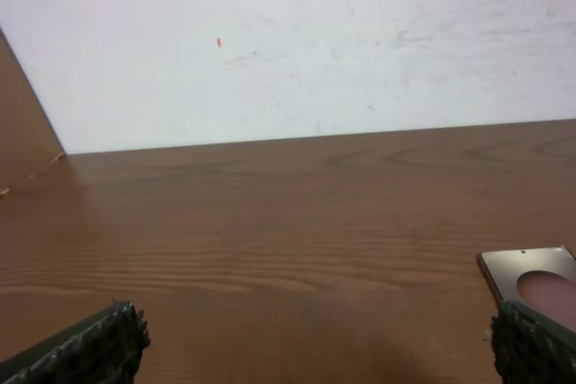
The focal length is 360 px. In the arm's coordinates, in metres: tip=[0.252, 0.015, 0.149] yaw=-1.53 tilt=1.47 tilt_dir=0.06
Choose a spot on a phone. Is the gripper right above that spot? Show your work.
Phone: at (537, 277)
Where the gripper would land: below the image
Gap right in the image: about 0.181 m
Gap up in the image: about 0.160 m
Image right, in the arm's axes = (cos(yaw), sin(yaw)) = (cos(-1.53), sin(-1.53)) = (0.041, -0.999)
Image up, in the arm's axes = (-sin(yaw), cos(yaw)) = (0.999, 0.041)
Move = gap right * image right + gap up * image up = 0.181 * (0.041, -0.999) + 0.160 * (0.999, 0.041) = (0.167, -0.174) m
Target = tip + move = (0.252, 0.015) + (0.167, -0.174) = (0.419, -0.159) m
Distance to move = sqrt(0.167^2 + (-0.174)^2) = 0.241 m
Lined up (within 0.02 m)? 0.241 >= 0.02, so no
